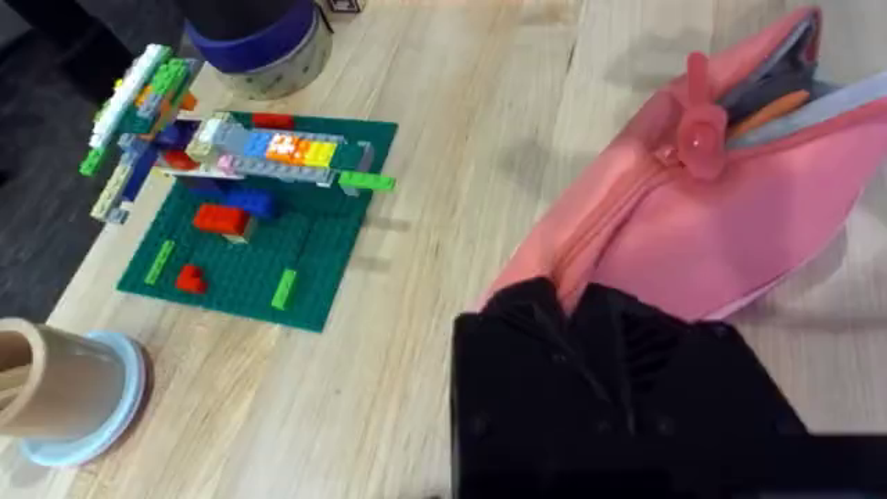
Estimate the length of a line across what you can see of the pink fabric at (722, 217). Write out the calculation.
Actual span ≈ 10.1 cm
Edges: (624, 128), (786, 275)
Apparent span = √((786 − 624)² + (275 − 128)²) = 219 px
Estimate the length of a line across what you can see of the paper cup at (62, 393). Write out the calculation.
Actual span ≈ 5.7 cm
Edges: (62, 333), (62, 438)
Apparent span = 438 − 333 = 105 px
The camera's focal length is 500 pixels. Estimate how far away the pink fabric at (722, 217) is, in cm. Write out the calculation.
Depth = focal length × actual span ÷ apparent span = 500 × 10.1 ÷ 219 = 23.1 cm
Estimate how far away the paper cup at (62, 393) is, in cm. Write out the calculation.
Depth = focal length × actual span ÷ apparent span = 500 × 5.7 ÷ 105 = 27.1 cm
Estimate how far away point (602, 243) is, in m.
0.197
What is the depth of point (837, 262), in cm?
26.1
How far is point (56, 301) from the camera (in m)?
1.479
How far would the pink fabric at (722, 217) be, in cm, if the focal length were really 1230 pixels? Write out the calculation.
Depth = focal length × actual span ÷ apparent span = 1230 × 10.1 ÷ 219 = 56.7 cm
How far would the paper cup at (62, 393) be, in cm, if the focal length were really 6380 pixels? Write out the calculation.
Depth = focal length × actual span ÷ apparent span = 6380 × 5.7 ÷ 105 = 346.3 cm
